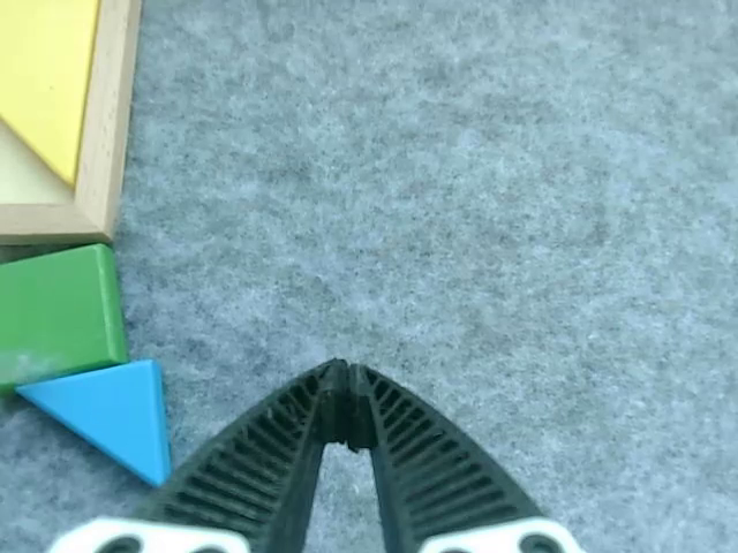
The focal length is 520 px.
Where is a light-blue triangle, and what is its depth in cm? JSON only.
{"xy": [111, 406], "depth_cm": 13.4}
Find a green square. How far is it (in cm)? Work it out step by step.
Position in the image: (60, 298)
Opposite edges: (41, 256), (67, 374)
Apparent span = sqrt((67 - 41)^2 + (374 - 256)^2) = 121 px
Actual span ≈ 3.4 cm
Distance from the camera = focal length * actual span / apparent span = 520 * 3.4 / 121 = 14.6 cm
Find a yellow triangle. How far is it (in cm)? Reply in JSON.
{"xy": [47, 35], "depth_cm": 16.4}
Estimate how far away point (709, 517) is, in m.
0.141
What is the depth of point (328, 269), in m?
0.155
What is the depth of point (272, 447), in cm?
9.6
